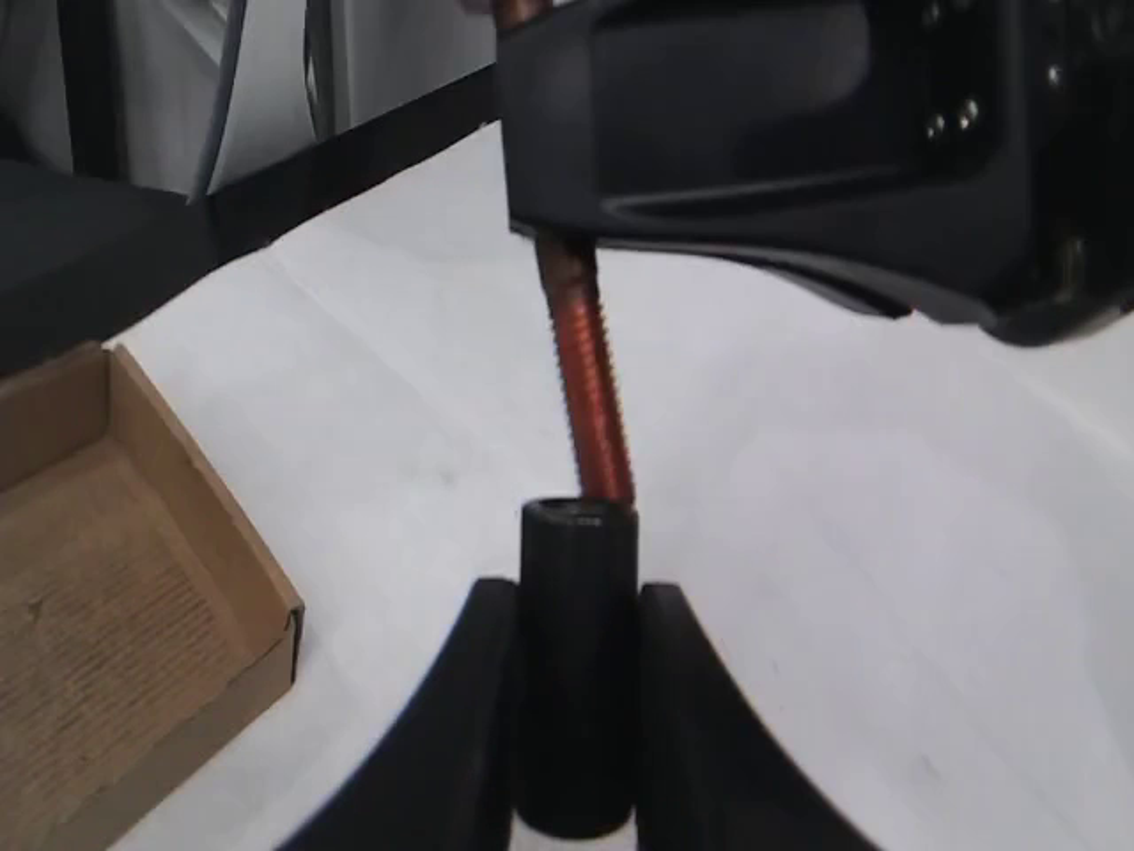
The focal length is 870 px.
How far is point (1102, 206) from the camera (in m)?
0.11
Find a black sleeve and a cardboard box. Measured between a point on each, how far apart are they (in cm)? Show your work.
Black sleeve: pixel (576, 701), depth ≈ 10.7 cm
Cardboard box: pixel (199, 516), depth ≈ 30.7 cm
Gap in the image plane ≈ 13.0 cm
Depth gap = 30.7 - 10.7 = 20.0 cm
Straight-line distance = √(gap in the image plane² + depth gap²) = √(13.0² + 20.0²) = 23.9 cm
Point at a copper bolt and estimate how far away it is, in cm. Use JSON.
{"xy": [583, 401], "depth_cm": 12.2}
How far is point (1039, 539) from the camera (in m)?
0.41
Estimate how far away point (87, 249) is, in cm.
41.2
